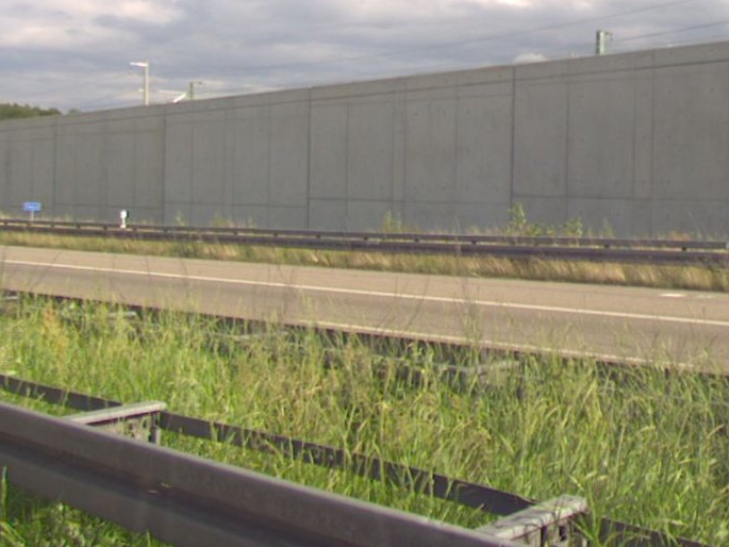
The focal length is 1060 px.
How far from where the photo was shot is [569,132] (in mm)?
30329

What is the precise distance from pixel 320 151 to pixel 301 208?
2.28 meters

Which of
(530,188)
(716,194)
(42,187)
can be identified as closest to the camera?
(716,194)

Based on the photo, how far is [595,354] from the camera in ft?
35.9

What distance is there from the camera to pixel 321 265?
29018 millimetres

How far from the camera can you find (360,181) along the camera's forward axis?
37.4m

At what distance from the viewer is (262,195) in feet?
137

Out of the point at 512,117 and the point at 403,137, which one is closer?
the point at 512,117

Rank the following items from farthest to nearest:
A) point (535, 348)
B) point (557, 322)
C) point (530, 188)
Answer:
point (530, 188)
point (557, 322)
point (535, 348)

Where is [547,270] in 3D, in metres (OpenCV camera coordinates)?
(4.06, -0.04, 23.18)

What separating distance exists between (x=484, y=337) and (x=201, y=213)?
33526 millimetres

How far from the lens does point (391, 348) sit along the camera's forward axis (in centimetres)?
1171

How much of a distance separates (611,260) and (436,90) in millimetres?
13820

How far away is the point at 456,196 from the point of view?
111 feet

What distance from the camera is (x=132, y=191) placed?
49182 millimetres

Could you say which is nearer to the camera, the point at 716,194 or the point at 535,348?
the point at 535,348

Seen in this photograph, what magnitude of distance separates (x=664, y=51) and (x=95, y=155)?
3151 cm

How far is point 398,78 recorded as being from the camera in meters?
35.8

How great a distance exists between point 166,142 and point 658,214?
25207mm

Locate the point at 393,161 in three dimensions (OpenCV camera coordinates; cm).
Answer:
(102, -372, 3617)

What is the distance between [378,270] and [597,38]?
1884 inches

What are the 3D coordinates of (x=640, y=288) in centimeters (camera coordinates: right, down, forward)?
(550, 33, 2071)

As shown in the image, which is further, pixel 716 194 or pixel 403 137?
pixel 403 137
